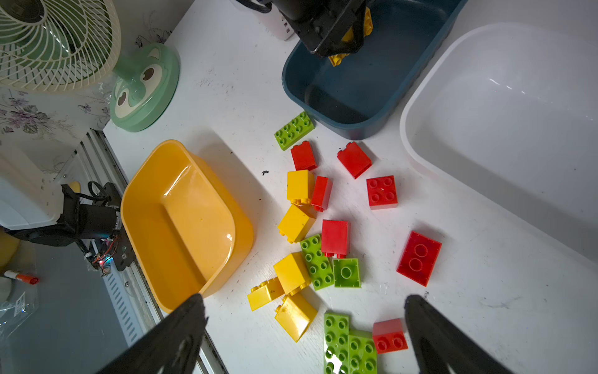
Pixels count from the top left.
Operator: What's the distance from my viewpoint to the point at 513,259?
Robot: About 225 millimeters.
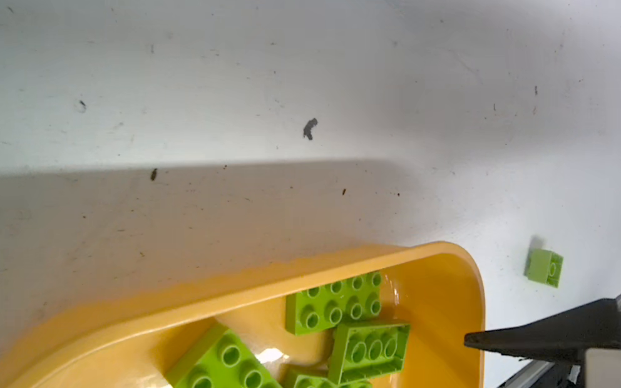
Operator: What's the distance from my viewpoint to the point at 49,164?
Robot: About 178 millimeters.
